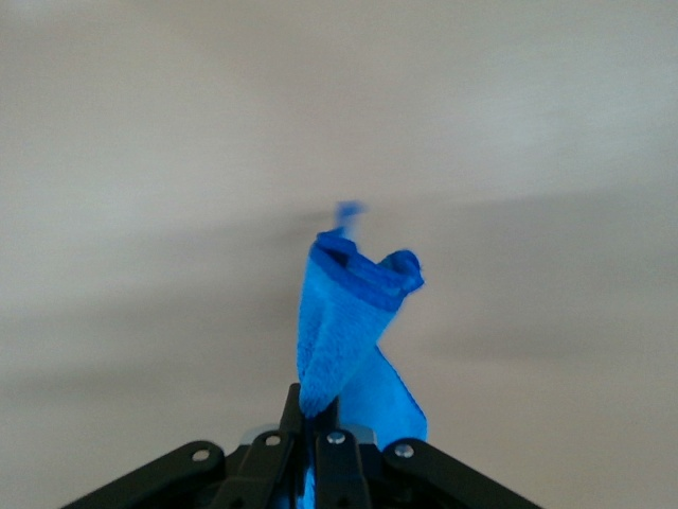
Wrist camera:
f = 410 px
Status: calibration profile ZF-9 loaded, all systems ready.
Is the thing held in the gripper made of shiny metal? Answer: No, it's a soft piece of fabric.
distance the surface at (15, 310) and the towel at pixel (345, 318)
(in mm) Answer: approx. 517 mm
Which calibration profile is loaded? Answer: The loaded calibration profile is ZF-9.
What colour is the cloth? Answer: Bright blue
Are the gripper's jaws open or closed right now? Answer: Closed on the cloth
